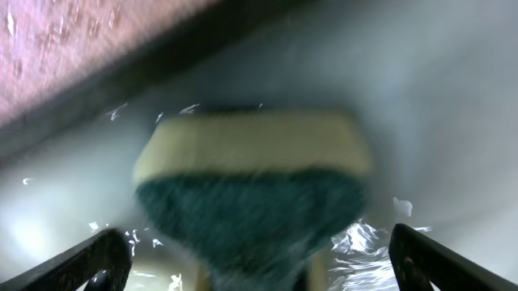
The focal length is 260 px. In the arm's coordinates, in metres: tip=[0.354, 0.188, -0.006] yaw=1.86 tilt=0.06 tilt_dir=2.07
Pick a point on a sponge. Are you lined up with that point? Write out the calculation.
Sponge: at (248, 177)
Where the gripper would land: (256, 233)
Error right in the image: about -0.002 m
Error up in the image: about 0.038 m
Image right, in the arm's axes = (cos(yaw), sin(yaw)) = (cos(1.86), sin(1.86)) = (-0.285, 0.958)
Image up, in the arm's axes = (-sin(yaw), cos(yaw)) = (-0.958, -0.285)
Move = error right * image right + error up * image up = -0.002 * (-0.285, 0.958) + 0.038 * (-0.958, -0.285) = (-0.036, -0.013) m
Goal = tip + move = (0.354, 0.188) + (-0.036, -0.013) = (0.318, 0.175) m
Distance to move = sqrt((-0.036)^2 + (-0.013)^2) = 0.038 m
Lined up (within 0.02 m)? 0.038 >= 0.02, so no
